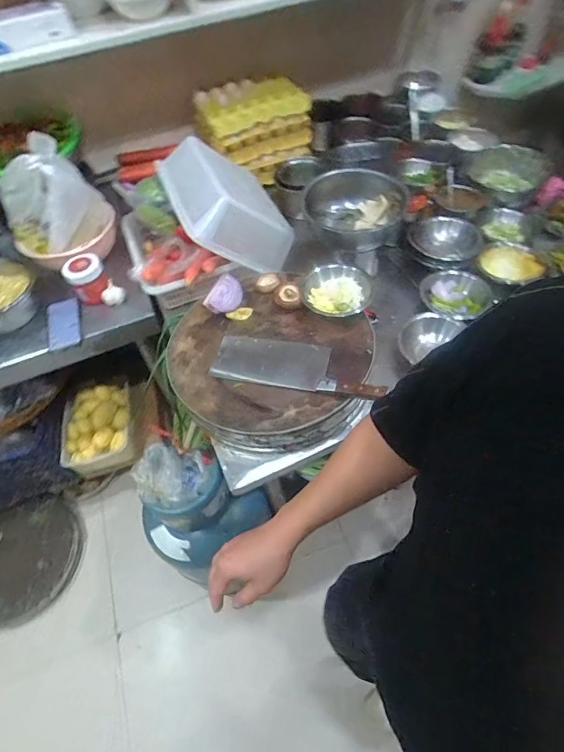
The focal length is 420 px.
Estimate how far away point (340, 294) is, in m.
0.883
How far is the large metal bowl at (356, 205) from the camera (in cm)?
101.5
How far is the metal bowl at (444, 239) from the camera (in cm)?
105.0
